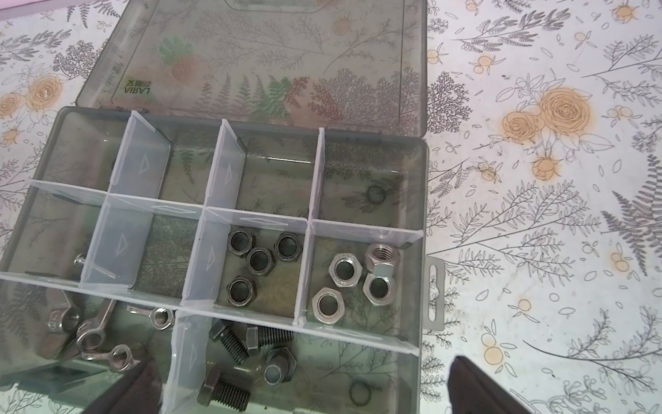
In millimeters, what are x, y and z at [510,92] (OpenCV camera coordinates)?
(161, -96, 285)

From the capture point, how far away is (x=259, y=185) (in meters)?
0.261

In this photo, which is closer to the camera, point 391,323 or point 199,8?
point 391,323

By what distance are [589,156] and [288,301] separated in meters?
0.273

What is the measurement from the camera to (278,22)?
1.016 ft

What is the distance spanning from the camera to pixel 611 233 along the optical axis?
251 mm

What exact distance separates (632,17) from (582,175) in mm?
164

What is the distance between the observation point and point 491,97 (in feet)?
0.931

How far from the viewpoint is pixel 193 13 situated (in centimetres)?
31.5

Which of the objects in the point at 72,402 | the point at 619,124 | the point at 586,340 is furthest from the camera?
the point at 619,124

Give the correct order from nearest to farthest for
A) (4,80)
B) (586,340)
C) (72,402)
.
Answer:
(72,402) < (586,340) < (4,80)

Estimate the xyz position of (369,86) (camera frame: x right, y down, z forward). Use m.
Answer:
(0.035, -0.107, 0.287)

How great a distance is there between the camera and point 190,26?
31.1 centimetres

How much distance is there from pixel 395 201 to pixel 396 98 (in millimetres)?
94

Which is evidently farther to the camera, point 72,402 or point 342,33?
point 342,33

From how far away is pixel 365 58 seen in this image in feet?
0.969

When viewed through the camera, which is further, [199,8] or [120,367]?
[199,8]

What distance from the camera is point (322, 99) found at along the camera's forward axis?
284 millimetres

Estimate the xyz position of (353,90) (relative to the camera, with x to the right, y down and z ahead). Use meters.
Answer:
(0.020, -0.104, 0.287)

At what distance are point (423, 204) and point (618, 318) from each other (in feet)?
0.545

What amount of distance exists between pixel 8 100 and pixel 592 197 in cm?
56.7

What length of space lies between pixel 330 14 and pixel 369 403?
0.333 metres

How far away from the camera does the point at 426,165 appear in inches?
8.41
